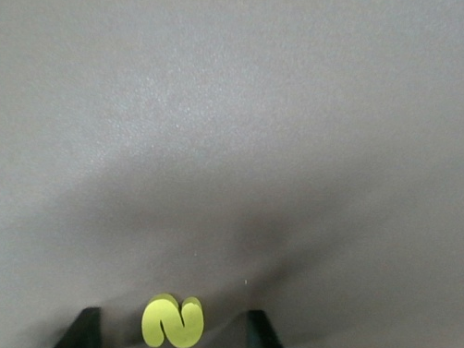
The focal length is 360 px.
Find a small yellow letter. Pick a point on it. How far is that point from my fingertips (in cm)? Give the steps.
Where the fingertips would meet: at (173, 323), depth ≈ 16.4 cm
Small yellow letter: at (184, 327), depth ≈ 14.6 cm
Ahead = object depth - fingertip depth = 14.6 - 16.4 = -1.8 cm
Right of the fingertips ≈ 0.6 cm
Down from the fingertips ≈ -0.5 cm
Total distance = sqrt(ahead^2 + right^2 + down^2) = sqrt((-1.8)^2 + 0.6^2 + (-0.5)^2) = 2.0 cm
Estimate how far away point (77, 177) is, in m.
0.145
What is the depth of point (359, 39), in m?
0.142
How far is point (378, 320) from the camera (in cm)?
14.9
